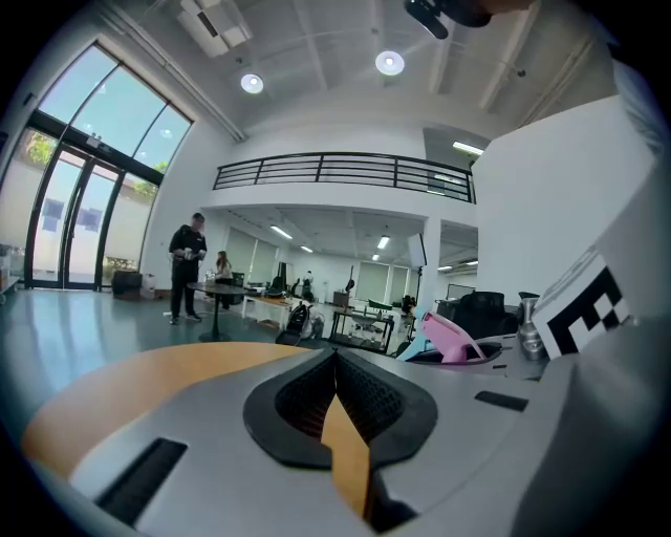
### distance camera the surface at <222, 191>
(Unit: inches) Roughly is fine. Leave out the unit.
105

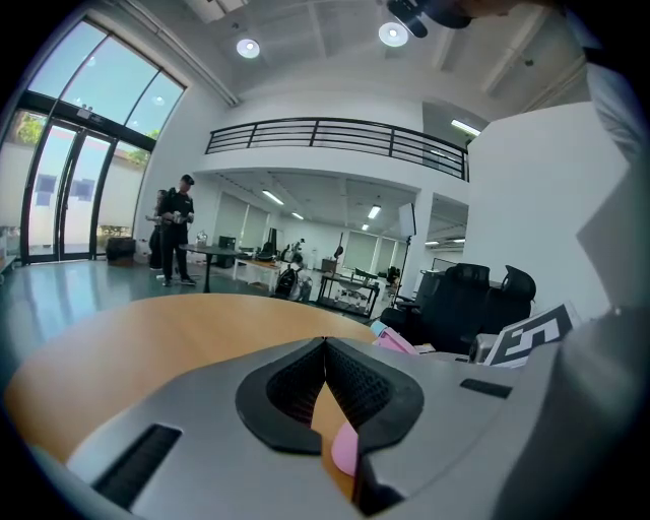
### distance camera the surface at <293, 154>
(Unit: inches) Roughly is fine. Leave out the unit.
82

